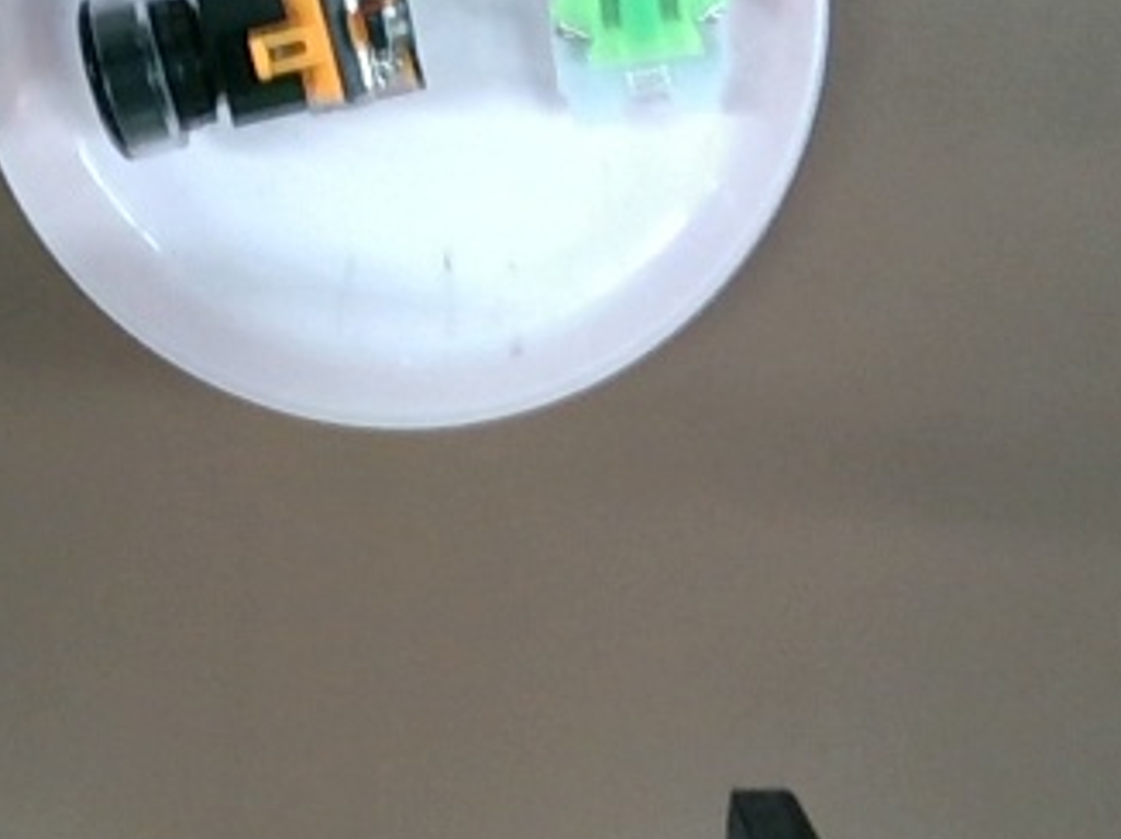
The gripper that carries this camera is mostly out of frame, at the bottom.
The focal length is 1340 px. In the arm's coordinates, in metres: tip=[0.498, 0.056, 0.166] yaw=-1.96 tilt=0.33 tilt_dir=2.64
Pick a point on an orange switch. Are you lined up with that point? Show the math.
Orange switch: at (249, 49)
Spot straight below the gripper: (418, 284)
Error right in the image ≈ -0.030 m
Error up in the image ≈ 0.065 m
Image right, in the arm's axes = (cos(yaw), sin(yaw)) = (cos(-1.96), sin(-1.96)) = (-0.379, -0.925)
Image up, in the arm's axes = (-sin(yaw), cos(yaw)) = (0.925, -0.379)
Move = error right × image right + error up × image up = -0.030 × (-0.379, -0.925) + 0.065 × (0.925, -0.379) = (0.071, 0.003) m
Goal = tip + move = (0.498, 0.056) + (0.071, 0.003) = (0.569, 0.059) m
Distance to move = √(0.071² + 0.003²) = 0.071 m
Lined up (within 0.02 m)? 0.071 ≥ 0.02, so no
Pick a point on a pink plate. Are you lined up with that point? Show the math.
Pink plate: at (355, 311)
Spot straight below the gripper: (418, 284)
Error right in the image ≈ -0.015 m
Error up in the image ≈ -0.006 m
Image right, in the arm's axes = (cos(yaw), sin(yaw)) = (cos(-1.96), sin(-1.96)) = (-0.379, -0.925)
Image up, in the arm's axes = (-sin(yaw), cos(yaw)) = (0.925, -0.379)
Move = error right × image right + error up × image up = -0.015 × (-0.379, -0.925) + (-0.006) × (0.925, -0.379) = (0.000, 0.016) m
Goal = tip + move = (0.498, 0.056) + (0.000, 0.016) = (0.498, 0.072) m
Distance to move = √(0.000² + 0.016²) = 0.016 m
Lined up (within 0.02 m)? 0.016 < 0.02, so yes
